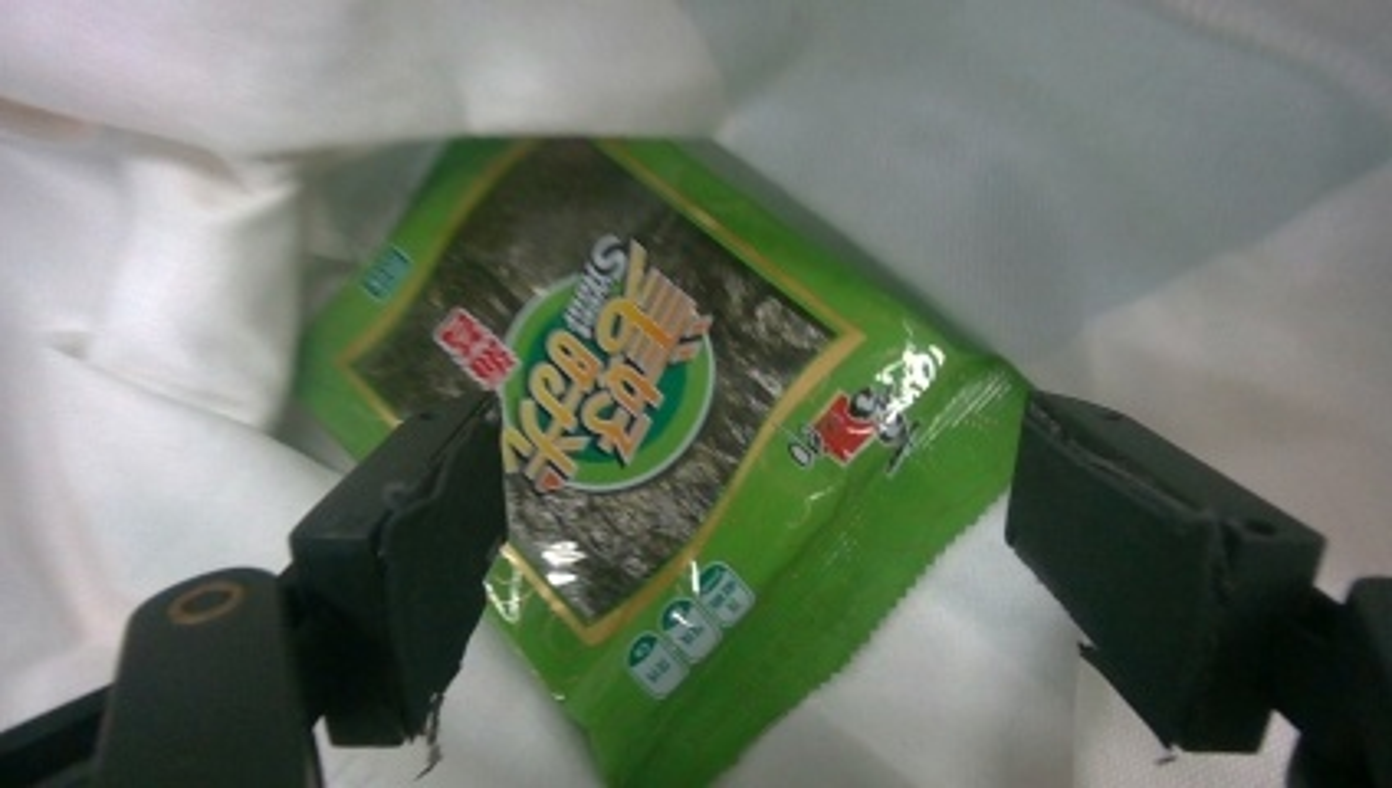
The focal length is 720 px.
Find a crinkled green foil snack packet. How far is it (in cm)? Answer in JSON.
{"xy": [756, 451], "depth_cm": 14.9}
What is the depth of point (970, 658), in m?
0.151
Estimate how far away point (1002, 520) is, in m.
0.154
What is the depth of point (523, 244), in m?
0.170
